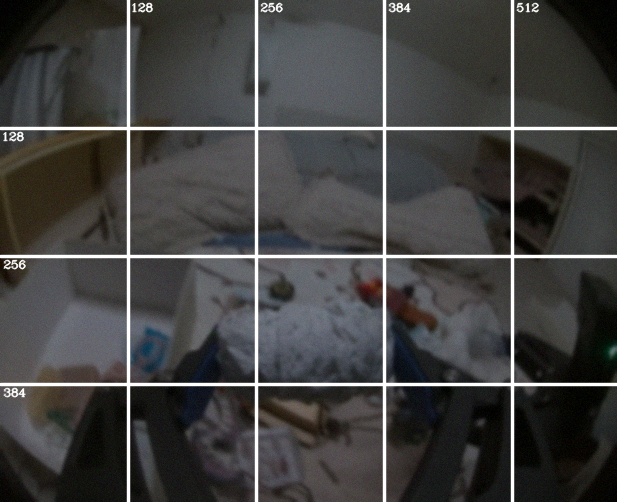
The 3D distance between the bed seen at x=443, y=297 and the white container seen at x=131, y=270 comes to 0.648 meters.
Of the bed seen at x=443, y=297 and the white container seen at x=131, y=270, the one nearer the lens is the white container.
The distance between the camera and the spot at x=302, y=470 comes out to 0.193 meters.
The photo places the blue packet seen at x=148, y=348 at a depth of 0.243 meters.
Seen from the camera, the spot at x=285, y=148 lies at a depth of 0.797 meters.
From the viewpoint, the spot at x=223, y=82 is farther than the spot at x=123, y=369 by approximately 0.668 meters.
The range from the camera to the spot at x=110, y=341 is 0.251 meters.
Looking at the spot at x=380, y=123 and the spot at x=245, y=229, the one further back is the spot at x=380, y=123.
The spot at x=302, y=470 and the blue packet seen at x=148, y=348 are 0.238 meters apart.
